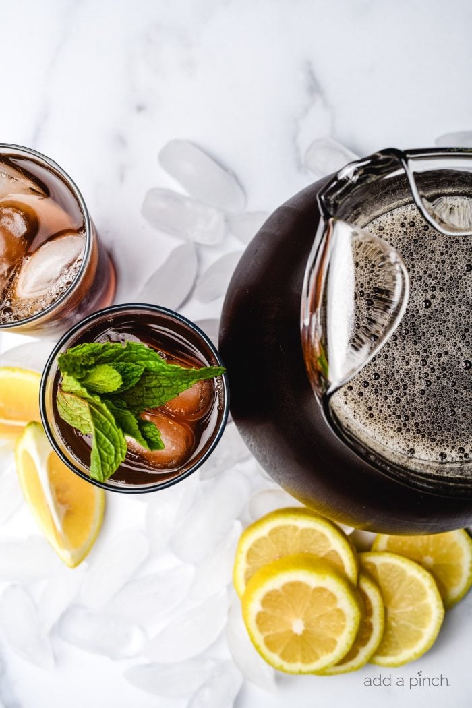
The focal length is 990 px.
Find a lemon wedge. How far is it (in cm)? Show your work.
Pixel: (58, 497)
Opposite edges: (24, 430), (86, 553)
Span in pixels = √((86 − 24)² + (553 − 430)²) = 138 px
Real span ≈ 6.9 cm
Distance from the camera = focal length × real span / span in pixels = 990 × 6.9 / 138 = 49.5 cm
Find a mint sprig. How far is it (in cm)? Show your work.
Pixel: (119, 396)
Opposite edges: (72, 425), (222, 367)
Span in pixels = √((222 − 72)² + (425 − 367)²) = 161 px
Real span ≈ 6.5 cm
Distance from the camera = focal length × real span / span in pixels = 990 × 6.5 / 161 = 40.0 cm
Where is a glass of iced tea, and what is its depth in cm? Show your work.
Pixel: (129, 358)
Opposite edges: (68, 331), (205, 458)
Span in pixels = √((205 − 68)² + (458 − 331)²) = 187 px
Real span ≈ 8.1 cm
Distance from the camera = focal length × real span / span in pixels = 990 × 8.1 / 187 = 42.9 cm
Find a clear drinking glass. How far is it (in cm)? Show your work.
Pixel: (172, 348)
Opposite edges: (137, 492), (145, 305)
Span in pixels = √((145 − 137)² + (492 − 305)²) = 187 px
Real span ≈ 8.2 cm
Distance from the camera = focal length × real span / span in pixels = 990 × 8.2 / 187 = 43.4 cm
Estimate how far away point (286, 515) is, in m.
0.490
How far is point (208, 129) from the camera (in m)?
0.503
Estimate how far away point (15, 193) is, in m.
0.470
